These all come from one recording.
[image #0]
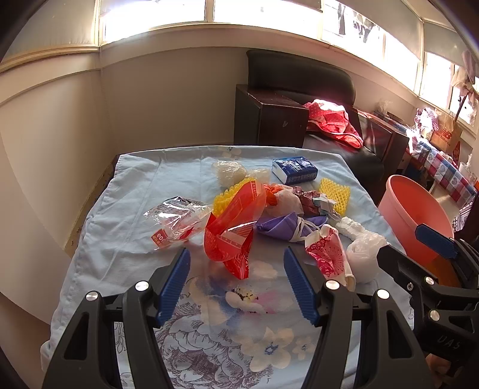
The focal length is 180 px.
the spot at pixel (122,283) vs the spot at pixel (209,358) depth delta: 5 cm
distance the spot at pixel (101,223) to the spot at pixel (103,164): 113 cm
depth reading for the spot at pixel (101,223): 22 cm
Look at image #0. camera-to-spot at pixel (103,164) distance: 103 cm
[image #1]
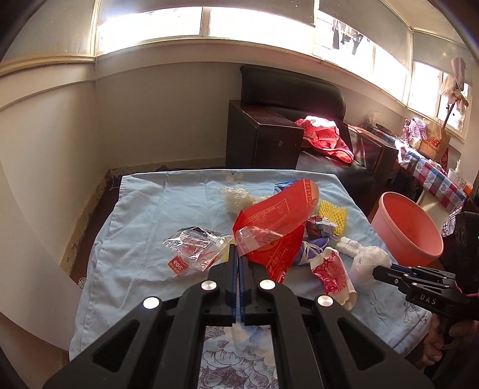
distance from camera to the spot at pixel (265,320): 7 cm
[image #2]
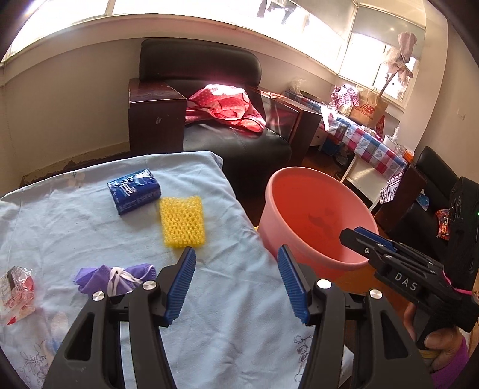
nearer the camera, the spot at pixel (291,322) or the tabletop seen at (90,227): The spot at pixel (291,322)
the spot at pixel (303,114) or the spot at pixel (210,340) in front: The spot at pixel (210,340)
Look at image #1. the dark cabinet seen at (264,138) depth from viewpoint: 62 cm
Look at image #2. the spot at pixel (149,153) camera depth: 54 cm
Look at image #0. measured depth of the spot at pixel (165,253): 21 cm
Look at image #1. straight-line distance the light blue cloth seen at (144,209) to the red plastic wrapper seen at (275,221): 27 cm
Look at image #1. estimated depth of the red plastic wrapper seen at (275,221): 12 cm
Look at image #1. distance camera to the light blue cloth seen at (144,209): 31 cm
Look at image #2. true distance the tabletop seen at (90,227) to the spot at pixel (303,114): 90 cm
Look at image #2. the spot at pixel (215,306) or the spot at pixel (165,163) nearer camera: The spot at pixel (215,306)
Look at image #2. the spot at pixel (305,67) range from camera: 140 cm
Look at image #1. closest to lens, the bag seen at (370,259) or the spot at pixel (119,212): The bag seen at (370,259)
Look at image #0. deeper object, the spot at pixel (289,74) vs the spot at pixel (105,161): The spot at pixel (105,161)
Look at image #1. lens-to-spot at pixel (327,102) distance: 106 cm
